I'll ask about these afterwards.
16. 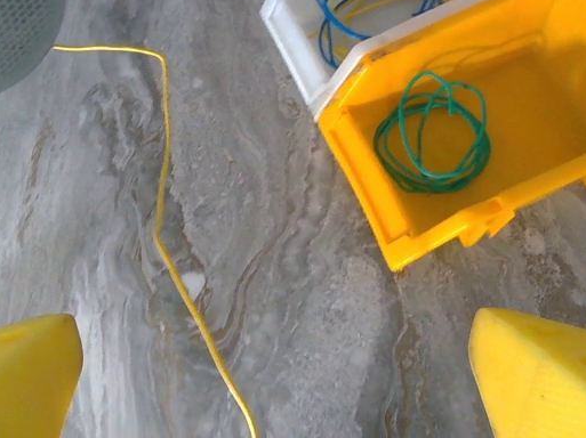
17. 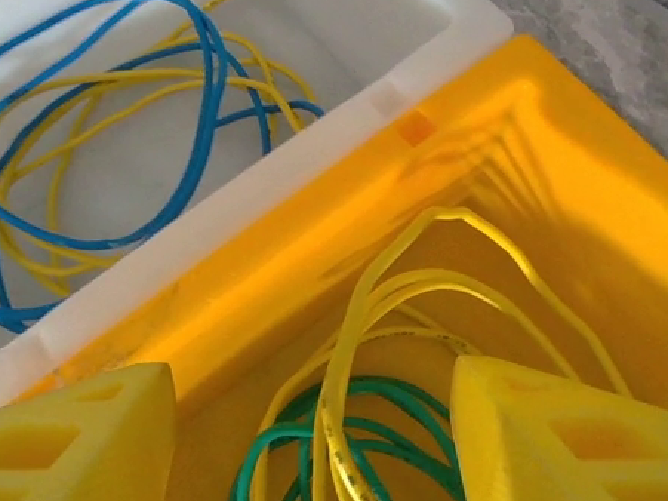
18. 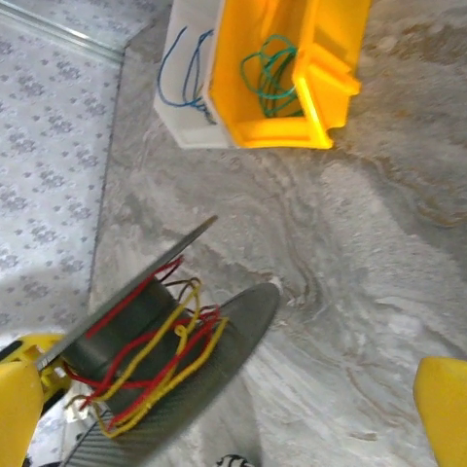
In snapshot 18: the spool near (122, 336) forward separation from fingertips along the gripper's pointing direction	10.1 centimeters
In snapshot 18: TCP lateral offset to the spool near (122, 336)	Left by 5.9 centimeters
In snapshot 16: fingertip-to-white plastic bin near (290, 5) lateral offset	Right by 1.6 centimeters
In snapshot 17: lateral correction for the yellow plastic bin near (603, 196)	Right
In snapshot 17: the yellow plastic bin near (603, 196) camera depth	12.3 centimeters
